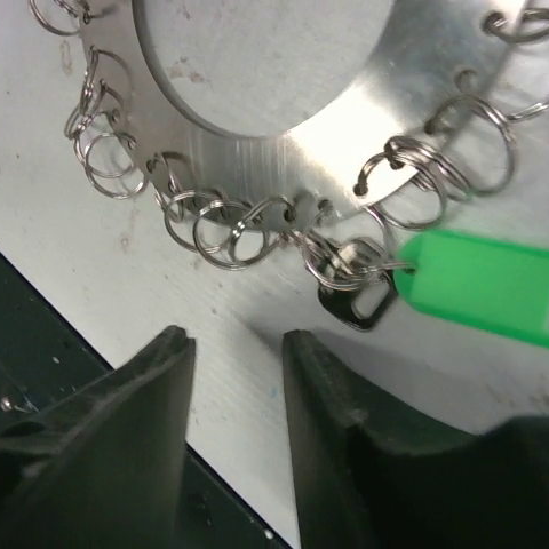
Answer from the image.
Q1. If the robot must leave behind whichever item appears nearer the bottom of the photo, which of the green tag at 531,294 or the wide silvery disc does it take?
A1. The wide silvery disc

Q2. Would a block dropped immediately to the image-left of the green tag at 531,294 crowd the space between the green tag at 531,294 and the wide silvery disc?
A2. Yes

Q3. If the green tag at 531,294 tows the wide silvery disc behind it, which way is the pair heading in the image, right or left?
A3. Right

